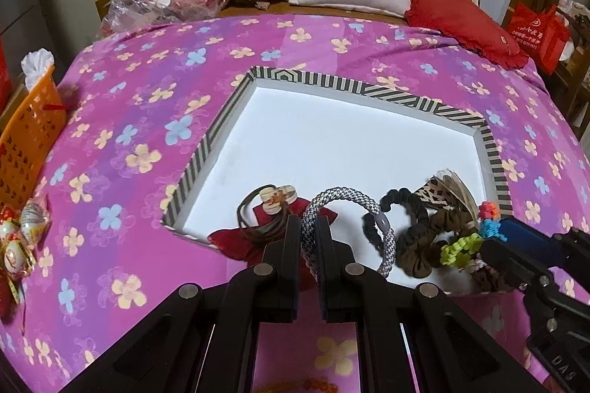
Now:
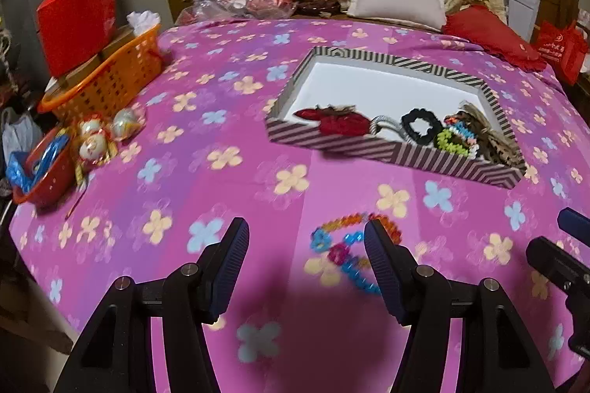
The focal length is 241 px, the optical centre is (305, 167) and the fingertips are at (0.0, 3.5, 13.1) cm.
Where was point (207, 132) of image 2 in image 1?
[106, 245]
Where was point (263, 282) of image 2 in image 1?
out of view
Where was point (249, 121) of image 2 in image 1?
[147, 228]
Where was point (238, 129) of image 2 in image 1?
[135, 243]
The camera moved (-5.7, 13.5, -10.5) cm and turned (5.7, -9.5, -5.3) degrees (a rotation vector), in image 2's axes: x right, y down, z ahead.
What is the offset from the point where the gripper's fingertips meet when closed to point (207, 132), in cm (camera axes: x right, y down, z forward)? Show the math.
Same point in image 1: (106, 245)
Lens distortion: too large to triangulate
Depth by eye ≈ 31.4 cm
Right of the camera ≈ -13.6 cm
Down from the camera ≈ -4.8 cm
From the fingertips = (right, down, depth) - fingertips = (-13.6, -4.8, 31.4) - (0.0, 3.5, 13.1) = (-13.6, -8.3, 18.3) cm
Between the fingers? no
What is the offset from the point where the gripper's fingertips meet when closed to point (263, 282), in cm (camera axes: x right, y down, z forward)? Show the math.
Same point in image 1: out of view, so can't triangulate
Depth by eye ≈ 18.5 cm
Right of the camera ≈ -3.6 cm
Down from the camera ≈ 9.8 cm
From the fingertips = (right, down, depth) - fingertips = (-3.6, 9.8, 18.5) - (0.0, 3.5, 13.1) = (-3.6, 6.3, 5.4) cm
Between the fingers? no
